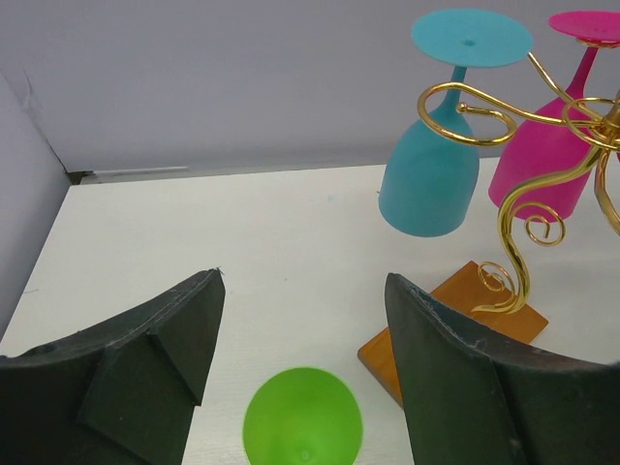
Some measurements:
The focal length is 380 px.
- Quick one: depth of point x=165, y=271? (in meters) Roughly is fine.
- around 0.54 m
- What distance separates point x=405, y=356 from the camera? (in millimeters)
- around 114 mm
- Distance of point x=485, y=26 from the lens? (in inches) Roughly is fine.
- around 10 in
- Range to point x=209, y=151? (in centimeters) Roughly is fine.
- around 68 cm
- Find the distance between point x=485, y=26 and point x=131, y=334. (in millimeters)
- around 277 mm
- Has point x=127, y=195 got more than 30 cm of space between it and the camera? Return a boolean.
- true
